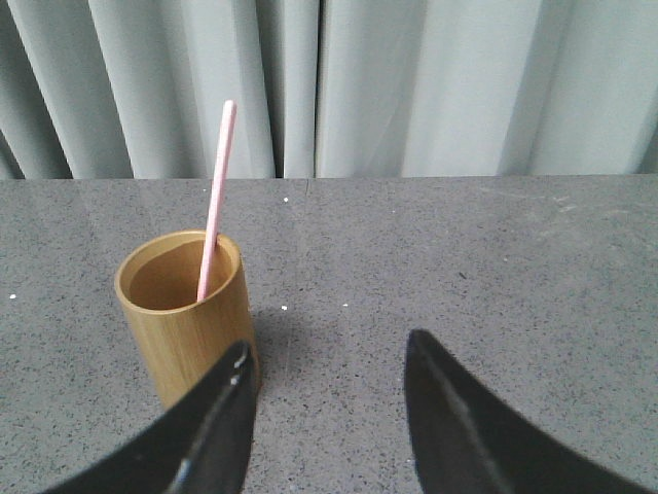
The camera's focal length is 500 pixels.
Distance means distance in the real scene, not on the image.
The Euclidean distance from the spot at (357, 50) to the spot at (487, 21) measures 14.5 cm.
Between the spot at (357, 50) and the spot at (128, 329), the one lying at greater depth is the spot at (357, 50).
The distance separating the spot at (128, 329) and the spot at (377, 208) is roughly 30.5 cm.
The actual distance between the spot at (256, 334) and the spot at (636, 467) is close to 30.4 cm.
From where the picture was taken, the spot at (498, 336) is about 44.6 cm away.
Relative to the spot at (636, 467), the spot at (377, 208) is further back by 25.5 cm.
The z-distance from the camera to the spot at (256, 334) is 45.4 cm.
